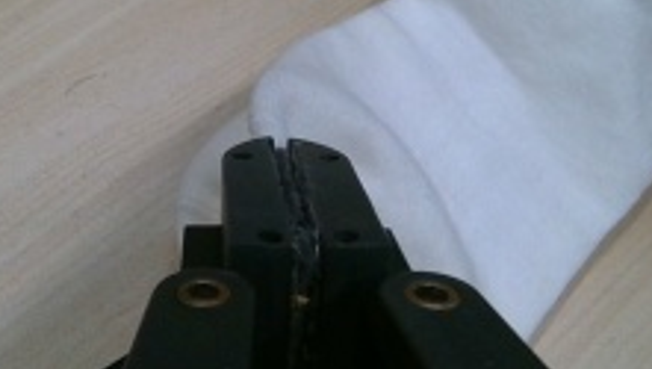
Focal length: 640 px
Of the two, the spot at pixel 19,98 and the sock @ 547,75, which one is farther back? Reply in plain English. The sock @ 547,75 is further.
Depth to the spot at pixel 417,57, please. Reply in plain English. I'd estimate 6.9 inches.
From where this photo was taken, how far away is the spot at pixel 122,137? Reply in plain English. 6.1 inches.
What's the camera's distance to the spot at pixel 4,346? Reply in plain English. Its depth is about 5.0 inches.
I'd like the distance from the camera to the spot at pixel 585,36. Reply in plain English. Close to 7.1 inches.
What's the depth to the spot at pixel 160,78? Reply in plain English. It's 6.5 inches away.
Give me the depth of the spot at pixel 154,252. Reply in plain English. Maybe 5.7 inches.
